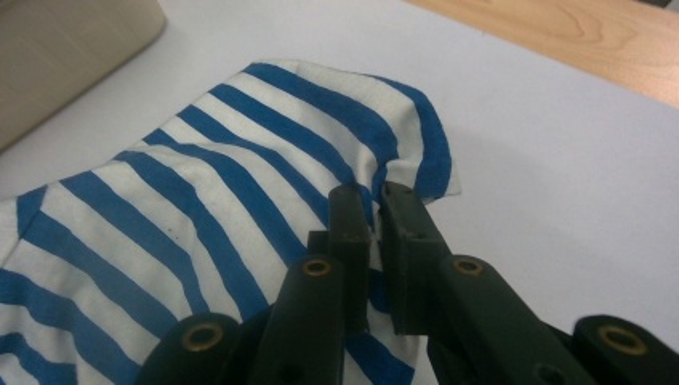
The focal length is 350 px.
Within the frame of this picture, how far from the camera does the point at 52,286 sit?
161 mm

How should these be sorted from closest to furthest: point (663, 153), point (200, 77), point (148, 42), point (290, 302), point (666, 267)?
point (290, 302)
point (666, 267)
point (663, 153)
point (200, 77)
point (148, 42)

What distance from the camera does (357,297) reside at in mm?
76

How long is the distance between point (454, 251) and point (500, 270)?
2.2 cm

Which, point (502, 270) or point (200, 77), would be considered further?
point (200, 77)

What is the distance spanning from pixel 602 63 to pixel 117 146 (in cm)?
32.2

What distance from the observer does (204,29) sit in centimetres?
27.8

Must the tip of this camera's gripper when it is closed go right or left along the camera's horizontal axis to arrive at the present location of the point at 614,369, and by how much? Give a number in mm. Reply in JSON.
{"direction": "right", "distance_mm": 30}

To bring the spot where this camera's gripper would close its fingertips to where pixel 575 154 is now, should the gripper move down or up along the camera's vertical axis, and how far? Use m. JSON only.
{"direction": "up", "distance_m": 0.026}

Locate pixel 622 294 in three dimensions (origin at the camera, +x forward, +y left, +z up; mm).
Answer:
(148, -122, -44)

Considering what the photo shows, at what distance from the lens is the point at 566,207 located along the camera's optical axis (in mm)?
168

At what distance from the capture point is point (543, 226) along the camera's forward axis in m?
0.17

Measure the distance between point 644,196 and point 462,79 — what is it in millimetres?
111

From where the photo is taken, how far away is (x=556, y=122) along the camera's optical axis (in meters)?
0.19

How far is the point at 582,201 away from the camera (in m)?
0.17

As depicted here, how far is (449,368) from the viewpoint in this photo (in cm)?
6.4

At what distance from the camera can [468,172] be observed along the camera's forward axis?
0.607 feet

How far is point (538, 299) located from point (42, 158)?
0.32 metres

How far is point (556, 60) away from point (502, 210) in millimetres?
125

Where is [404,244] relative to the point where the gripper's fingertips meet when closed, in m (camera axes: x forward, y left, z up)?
(-0.037, -0.005, -0.005)

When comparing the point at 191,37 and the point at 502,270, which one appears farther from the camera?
the point at 191,37

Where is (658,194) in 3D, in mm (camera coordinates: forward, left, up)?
(163, -151, -1)

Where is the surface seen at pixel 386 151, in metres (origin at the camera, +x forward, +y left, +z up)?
(0.129, -0.018, 0.015)

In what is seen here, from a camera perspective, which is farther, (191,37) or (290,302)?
(191,37)

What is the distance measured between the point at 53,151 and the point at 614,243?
0.34 metres

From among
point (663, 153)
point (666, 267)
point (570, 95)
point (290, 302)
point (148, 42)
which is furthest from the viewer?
point (148, 42)

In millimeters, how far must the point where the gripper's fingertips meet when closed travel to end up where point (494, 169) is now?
103
